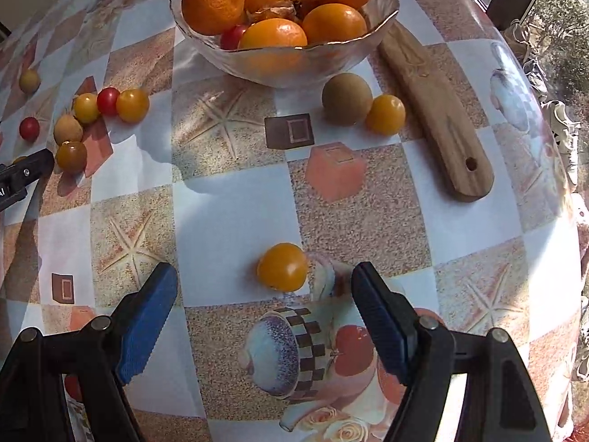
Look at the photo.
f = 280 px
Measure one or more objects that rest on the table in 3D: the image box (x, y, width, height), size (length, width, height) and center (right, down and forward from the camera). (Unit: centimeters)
- brown round fruit: [322, 73, 51, 53], [2.3, 2.1, 2.5], [2.6, -5.7, 12.9] cm
- yellow cherry tomato: [365, 94, 41, 42], [1.9, 1.5, 1.9], [4.7, -5.1, 13.0] cm
- yellow cherry tomato: [116, 89, 34, 35], [1.9, 1.7, 1.8], [-9.8, -6.8, 13.9] cm

